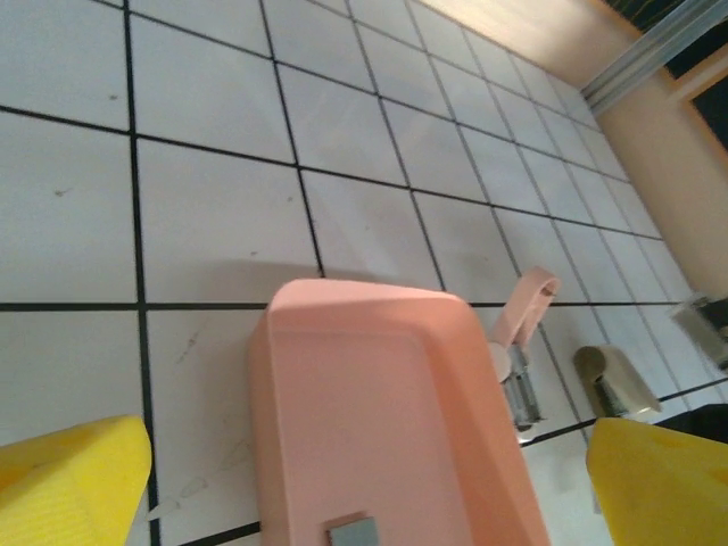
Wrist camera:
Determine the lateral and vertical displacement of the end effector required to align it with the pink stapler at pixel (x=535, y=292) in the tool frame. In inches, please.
4.1 inches to the right, 2.4 inches down
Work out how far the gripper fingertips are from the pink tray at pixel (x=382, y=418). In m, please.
0.156 meters
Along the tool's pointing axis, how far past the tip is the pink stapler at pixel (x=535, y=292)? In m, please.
0.175 meters
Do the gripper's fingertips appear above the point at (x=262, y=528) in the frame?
yes
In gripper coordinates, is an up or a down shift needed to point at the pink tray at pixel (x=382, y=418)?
down
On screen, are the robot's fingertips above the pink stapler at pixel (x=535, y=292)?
no
